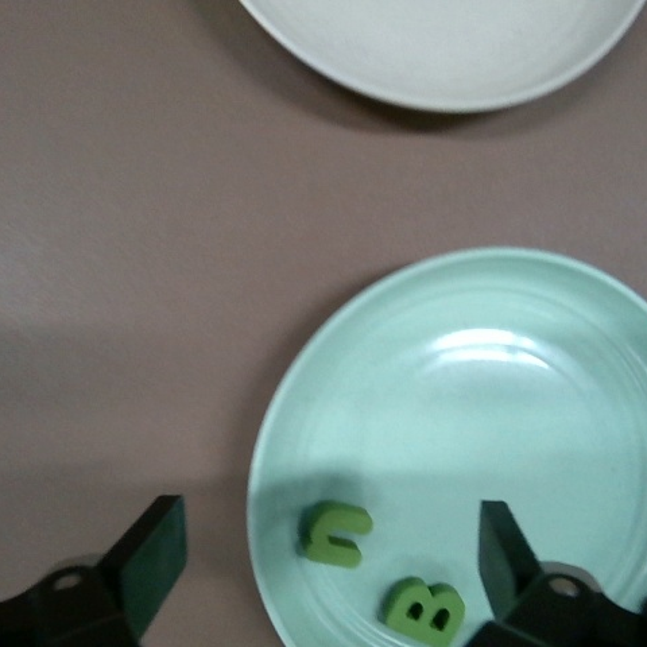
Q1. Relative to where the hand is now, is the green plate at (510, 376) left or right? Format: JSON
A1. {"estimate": "right"}

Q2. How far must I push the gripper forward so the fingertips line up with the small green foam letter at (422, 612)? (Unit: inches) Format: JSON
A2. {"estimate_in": 1.8}

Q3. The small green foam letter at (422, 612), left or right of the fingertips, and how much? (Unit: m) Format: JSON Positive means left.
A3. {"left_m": -0.034}

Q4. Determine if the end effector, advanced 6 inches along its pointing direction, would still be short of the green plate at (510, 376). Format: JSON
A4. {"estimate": false}

